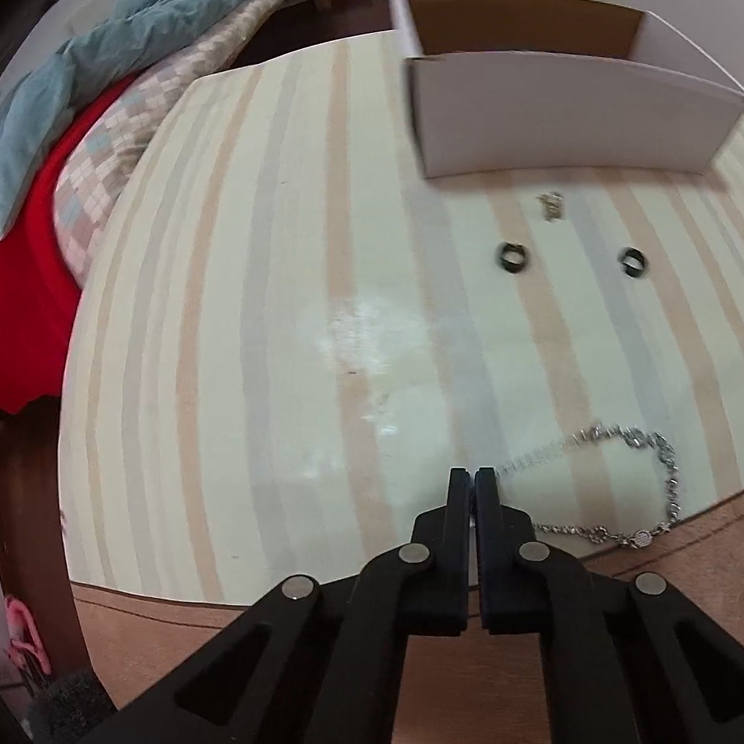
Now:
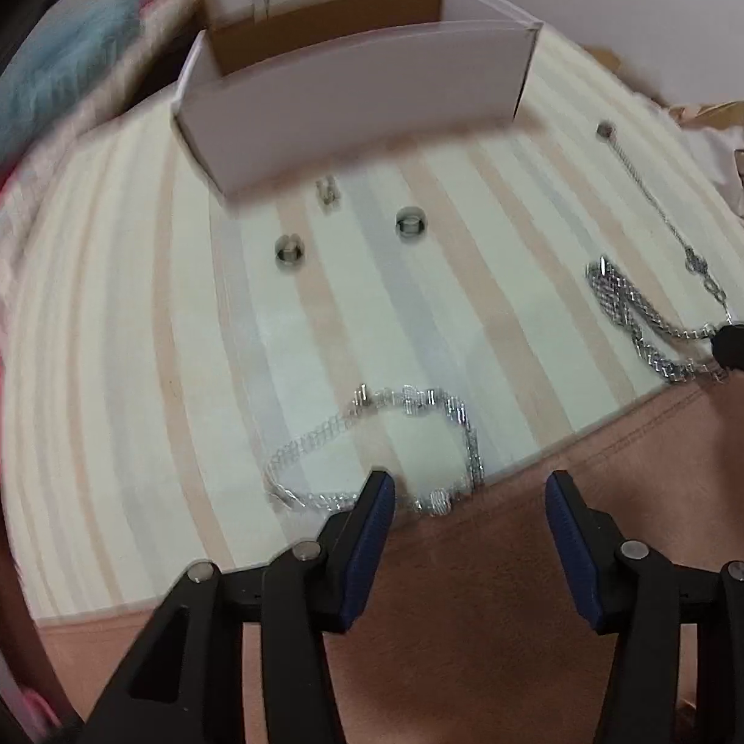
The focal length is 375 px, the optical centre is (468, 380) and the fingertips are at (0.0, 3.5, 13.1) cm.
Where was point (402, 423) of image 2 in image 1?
[619, 459]
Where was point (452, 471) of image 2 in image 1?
[655, 511]
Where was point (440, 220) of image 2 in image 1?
[655, 263]
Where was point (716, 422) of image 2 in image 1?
out of view
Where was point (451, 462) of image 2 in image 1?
[655, 502]
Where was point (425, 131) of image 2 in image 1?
[633, 167]
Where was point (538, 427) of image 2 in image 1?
[719, 479]
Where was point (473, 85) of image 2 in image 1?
[688, 136]
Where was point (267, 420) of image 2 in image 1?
[479, 432]
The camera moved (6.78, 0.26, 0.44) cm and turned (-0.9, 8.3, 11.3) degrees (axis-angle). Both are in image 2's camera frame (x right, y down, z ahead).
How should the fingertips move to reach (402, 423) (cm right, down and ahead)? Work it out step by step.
Match in image 1: (619, 459)
Lens distortion: too large to triangulate
Estimated depth ≈ 13.8 cm
Right of the camera = (x - centre x) × depth / focal length = (402 - 468) × 13.8 / 375 = -2.4 cm
Down from the camera = (y - centre y) × depth / focal length = (423 - 380) × 13.8 / 375 = 1.6 cm
Offset = (right, down, depth) - fingertips = (-2.4, 1.6, 13.8) - (0.0, 3.5, 13.1) = (-2.4, -1.9, 0.7) cm
Between the fingers? maybe
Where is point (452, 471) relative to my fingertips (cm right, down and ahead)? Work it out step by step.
Match in image 1: (655, 511)
Lens distortion: too large to triangulate
Estimated depth ≈ 13.5 cm
Right of the camera = (x - centre x) × depth / focal length = (452 - 468) × 13.5 / 375 = -0.6 cm
Down from the camera = (y - centre y) × depth / focal length = (471 - 380) × 13.5 / 375 = 3.3 cm
Offset = (right, down, depth) - fingertips = (-0.6, 3.3, 13.5) - (0.0, 3.5, 13.1) = (-0.6, -0.2, 0.4) cm
Between the fingers? yes
